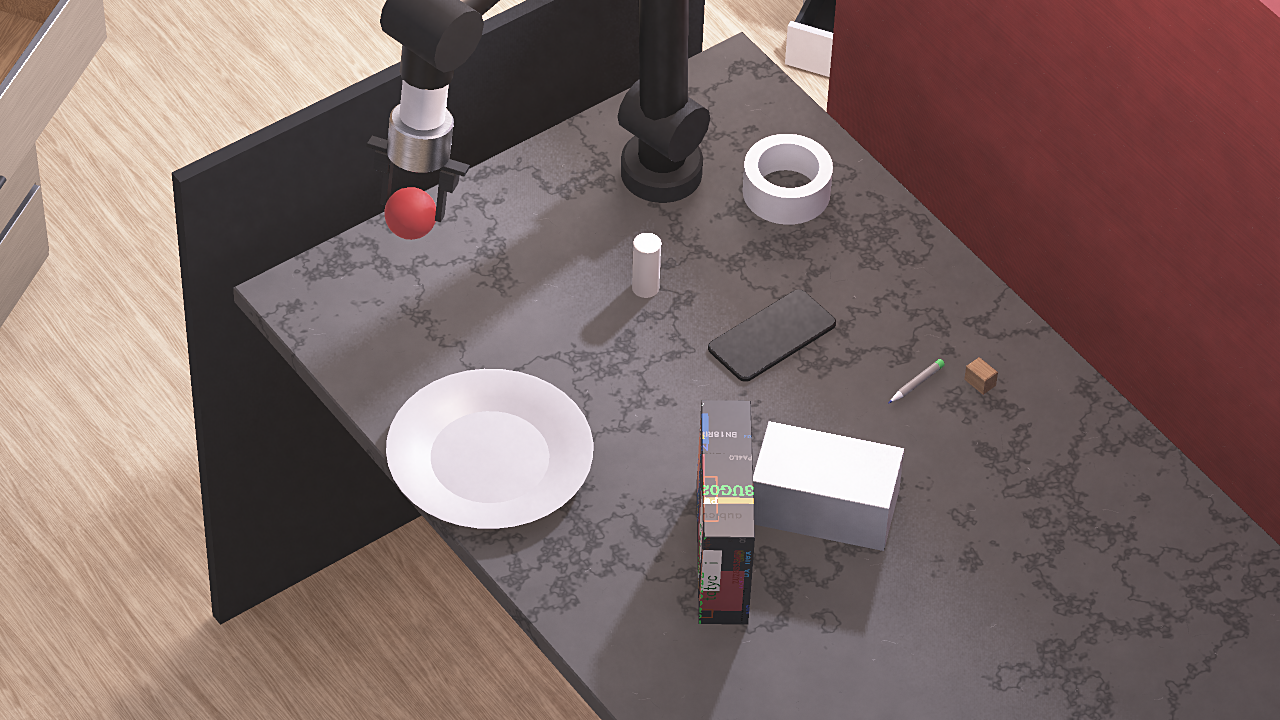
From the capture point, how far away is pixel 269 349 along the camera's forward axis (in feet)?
16.641

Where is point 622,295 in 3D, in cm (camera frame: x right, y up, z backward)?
(-2.1, 7.8, -479.1)

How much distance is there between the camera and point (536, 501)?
14.972 ft

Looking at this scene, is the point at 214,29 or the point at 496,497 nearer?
the point at 496,497

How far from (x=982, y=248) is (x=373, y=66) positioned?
1.320 meters

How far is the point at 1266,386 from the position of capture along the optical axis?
15.598 feet

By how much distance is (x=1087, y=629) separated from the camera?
4477mm

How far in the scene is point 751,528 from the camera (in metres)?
4.356

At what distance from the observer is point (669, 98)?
15.672ft

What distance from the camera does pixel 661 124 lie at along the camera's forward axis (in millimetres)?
4804

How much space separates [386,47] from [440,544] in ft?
3.244

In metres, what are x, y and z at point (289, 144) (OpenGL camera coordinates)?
(-0.429, 0.264, -4.826)

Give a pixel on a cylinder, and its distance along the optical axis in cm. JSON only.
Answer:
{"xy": [646, 265], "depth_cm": 474.4}

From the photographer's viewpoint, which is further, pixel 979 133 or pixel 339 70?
pixel 339 70

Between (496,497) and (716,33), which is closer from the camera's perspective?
(496,497)

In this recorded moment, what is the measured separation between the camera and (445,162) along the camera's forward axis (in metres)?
4.436

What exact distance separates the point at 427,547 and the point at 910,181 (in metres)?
0.864

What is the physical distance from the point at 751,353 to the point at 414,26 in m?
0.672

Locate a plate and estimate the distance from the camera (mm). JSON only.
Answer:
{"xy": [489, 448], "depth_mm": 4623}
